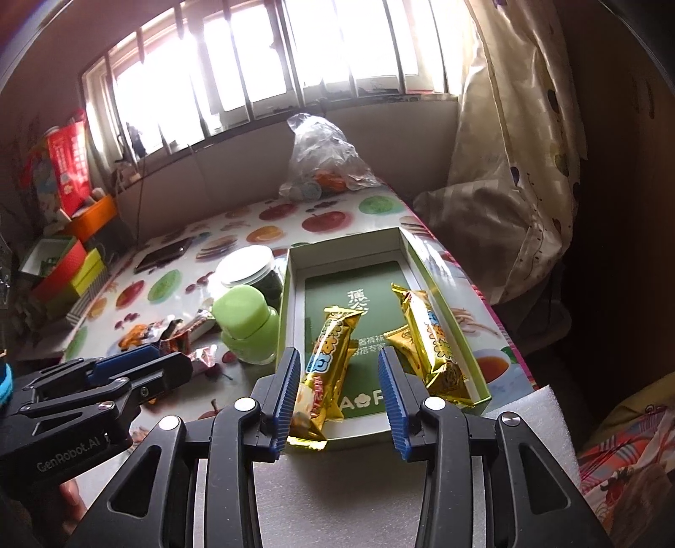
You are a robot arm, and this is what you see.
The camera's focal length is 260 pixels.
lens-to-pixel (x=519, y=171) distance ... 16 in
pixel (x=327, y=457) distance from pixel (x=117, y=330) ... 17 in
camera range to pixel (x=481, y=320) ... 9 in
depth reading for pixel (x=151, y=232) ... 26 in
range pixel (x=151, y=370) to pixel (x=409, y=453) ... 5 in
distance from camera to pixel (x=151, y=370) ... 4 in
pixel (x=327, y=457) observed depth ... 6 in
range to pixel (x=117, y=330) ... 13 in
